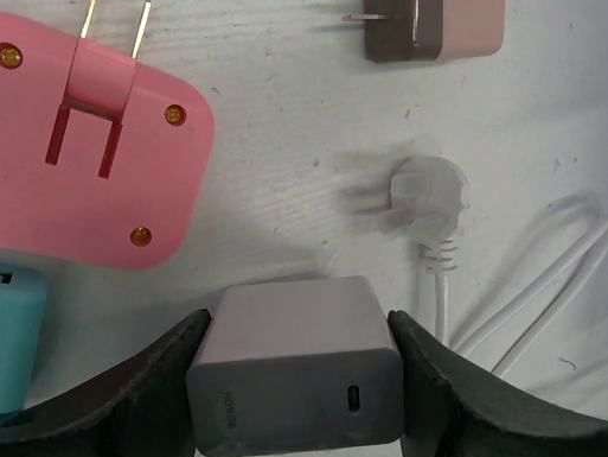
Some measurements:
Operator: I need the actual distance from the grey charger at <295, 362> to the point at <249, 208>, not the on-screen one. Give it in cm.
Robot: 6.6
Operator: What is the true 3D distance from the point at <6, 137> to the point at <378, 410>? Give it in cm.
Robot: 11.3
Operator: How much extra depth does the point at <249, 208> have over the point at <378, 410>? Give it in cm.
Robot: 4.9
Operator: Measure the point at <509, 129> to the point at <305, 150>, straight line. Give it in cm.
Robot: 10.5
